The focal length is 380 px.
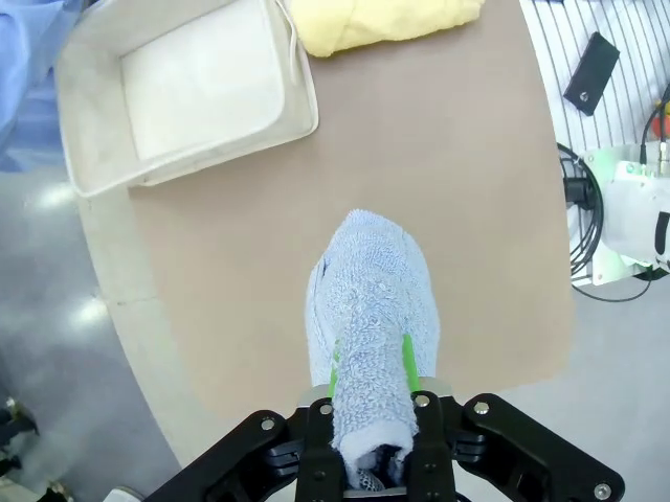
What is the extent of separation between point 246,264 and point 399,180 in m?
0.231

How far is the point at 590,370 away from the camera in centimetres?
131.1

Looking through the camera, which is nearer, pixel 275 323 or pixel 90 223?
pixel 275 323

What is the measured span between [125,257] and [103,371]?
75.9 centimetres

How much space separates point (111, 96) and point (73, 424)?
2.567 m

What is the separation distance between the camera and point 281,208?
482 millimetres

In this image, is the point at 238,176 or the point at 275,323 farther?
the point at 275,323

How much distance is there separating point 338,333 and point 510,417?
0.232ft

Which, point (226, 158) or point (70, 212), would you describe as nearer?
point (226, 158)

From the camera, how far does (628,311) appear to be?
1212 millimetres

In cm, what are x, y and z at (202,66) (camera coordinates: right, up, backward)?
(-17.6, 25.4, -44.2)

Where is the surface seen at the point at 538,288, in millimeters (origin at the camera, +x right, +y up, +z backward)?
(276, -44, -460)

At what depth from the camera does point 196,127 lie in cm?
46.3

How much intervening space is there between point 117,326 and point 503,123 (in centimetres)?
186.2

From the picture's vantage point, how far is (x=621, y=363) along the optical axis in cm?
127.6

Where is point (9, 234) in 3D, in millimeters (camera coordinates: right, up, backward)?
(-1961, 128, -1684)

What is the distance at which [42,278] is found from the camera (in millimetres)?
1701

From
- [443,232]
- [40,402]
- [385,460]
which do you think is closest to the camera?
[385,460]

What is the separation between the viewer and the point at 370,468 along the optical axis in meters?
0.089

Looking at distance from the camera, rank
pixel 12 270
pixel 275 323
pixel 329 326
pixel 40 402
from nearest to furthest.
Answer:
1. pixel 329 326
2. pixel 275 323
3. pixel 12 270
4. pixel 40 402

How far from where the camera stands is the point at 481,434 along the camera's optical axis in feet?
0.304

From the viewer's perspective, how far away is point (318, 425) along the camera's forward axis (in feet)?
0.319

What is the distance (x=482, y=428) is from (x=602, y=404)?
1.840 metres
